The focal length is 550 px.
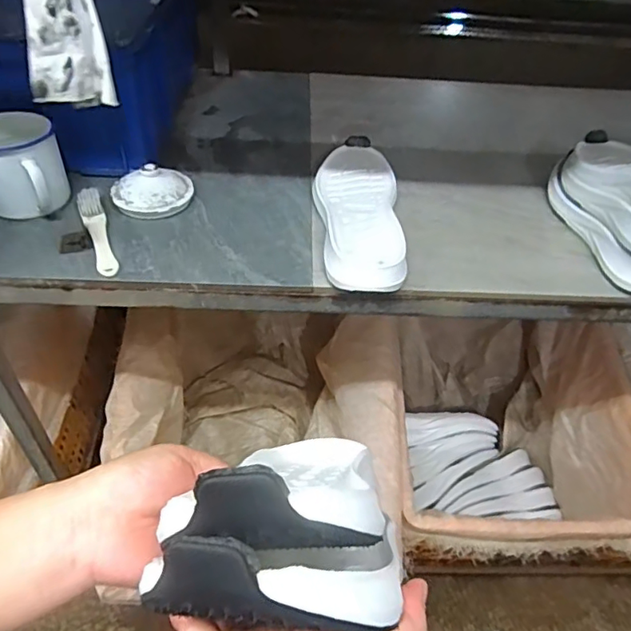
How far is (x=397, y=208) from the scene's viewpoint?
2.388ft

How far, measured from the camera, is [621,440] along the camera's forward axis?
3.469 ft

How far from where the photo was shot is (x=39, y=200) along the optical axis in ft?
2.139

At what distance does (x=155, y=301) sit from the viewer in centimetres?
62.3

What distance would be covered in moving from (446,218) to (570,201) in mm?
165

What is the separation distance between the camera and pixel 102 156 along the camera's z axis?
73.7 cm

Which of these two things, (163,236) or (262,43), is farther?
(262,43)

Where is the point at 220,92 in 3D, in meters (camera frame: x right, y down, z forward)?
(-0.171, -0.403, 0.987)

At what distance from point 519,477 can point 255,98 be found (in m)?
0.993

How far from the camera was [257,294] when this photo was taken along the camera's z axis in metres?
0.621

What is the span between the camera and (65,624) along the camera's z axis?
1.208 m

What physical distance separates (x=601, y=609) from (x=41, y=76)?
155.3 cm

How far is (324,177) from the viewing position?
0.742m

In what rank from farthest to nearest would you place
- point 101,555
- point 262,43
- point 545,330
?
point 262,43, point 545,330, point 101,555

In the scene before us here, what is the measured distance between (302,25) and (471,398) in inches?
50.53

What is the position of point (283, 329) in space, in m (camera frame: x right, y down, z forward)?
(-0.076, 0.033, 1.285)

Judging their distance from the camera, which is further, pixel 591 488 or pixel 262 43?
pixel 262 43

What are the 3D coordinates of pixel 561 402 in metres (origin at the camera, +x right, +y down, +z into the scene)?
(0.539, 0.190, 1.198)

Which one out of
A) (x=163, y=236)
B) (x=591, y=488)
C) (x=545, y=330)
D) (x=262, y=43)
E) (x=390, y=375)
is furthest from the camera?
(x=262, y=43)

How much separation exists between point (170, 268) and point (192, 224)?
89 millimetres

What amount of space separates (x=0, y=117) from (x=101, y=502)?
591 millimetres

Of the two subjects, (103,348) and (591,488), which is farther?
(103,348)

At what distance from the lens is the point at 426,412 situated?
1.333m
